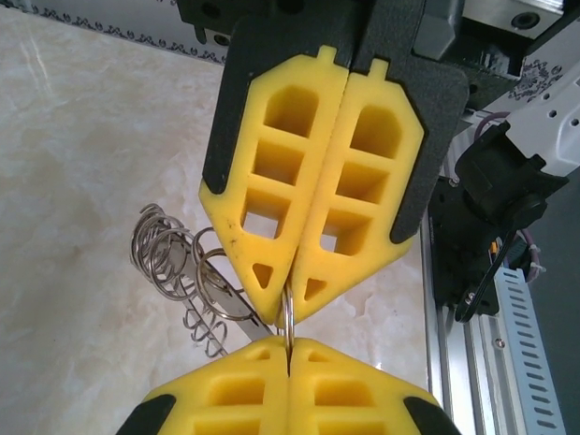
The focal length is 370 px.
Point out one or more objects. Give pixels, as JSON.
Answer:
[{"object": "keyring", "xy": [287, 334]}]

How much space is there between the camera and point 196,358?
0.317m

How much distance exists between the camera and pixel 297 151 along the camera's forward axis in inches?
3.20

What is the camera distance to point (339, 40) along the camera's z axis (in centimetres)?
7.8

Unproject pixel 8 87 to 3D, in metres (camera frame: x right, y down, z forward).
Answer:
(-0.371, -0.172, 0.480)

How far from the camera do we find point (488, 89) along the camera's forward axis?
0.111 meters

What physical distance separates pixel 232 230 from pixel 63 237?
0.352 metres

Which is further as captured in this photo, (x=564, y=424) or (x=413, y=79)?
(x=564, y=424)

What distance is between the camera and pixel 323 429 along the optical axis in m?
0.056

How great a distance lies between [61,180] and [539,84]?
2.341 ft

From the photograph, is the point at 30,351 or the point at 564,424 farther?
the point at 564,424

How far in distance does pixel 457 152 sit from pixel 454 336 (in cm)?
30.5

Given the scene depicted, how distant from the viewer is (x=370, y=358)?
0.345 meters

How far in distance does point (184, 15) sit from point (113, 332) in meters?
0.289

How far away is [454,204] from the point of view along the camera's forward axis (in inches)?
16.79

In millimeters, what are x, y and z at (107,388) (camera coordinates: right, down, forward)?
(-147, 138, 290)

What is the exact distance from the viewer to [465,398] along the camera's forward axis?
339 millimetres

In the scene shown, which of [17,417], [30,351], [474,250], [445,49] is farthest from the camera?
[474,250]
